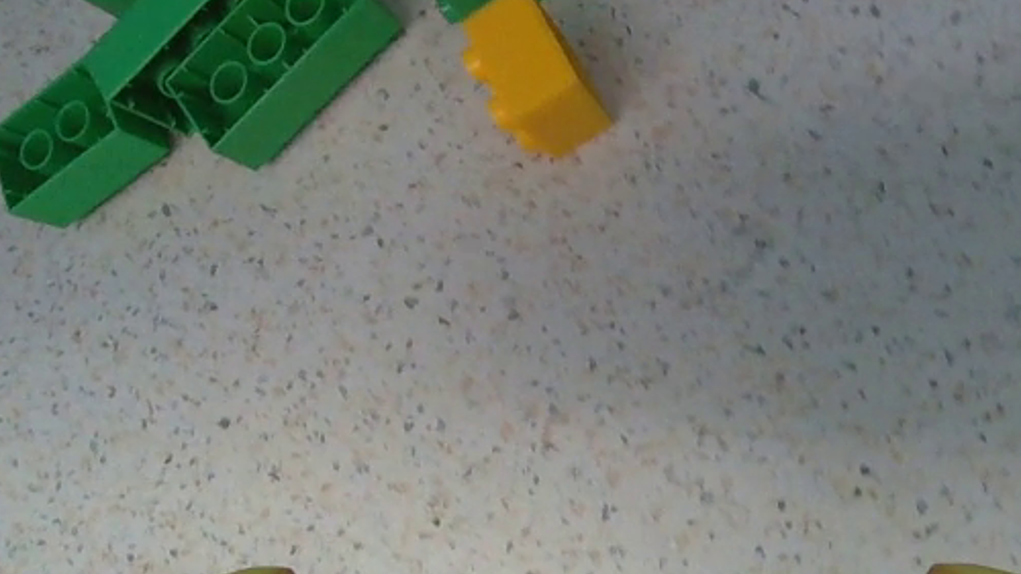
Question: Along whichever side is longest, how long is the small yellow lego near (x=546, y=105)? Use mm.
Answer: 43

Question: Judging by the image, how wide do you think the small yellow lego near (x=546, y=105) is? Use mm.
Answer: 21

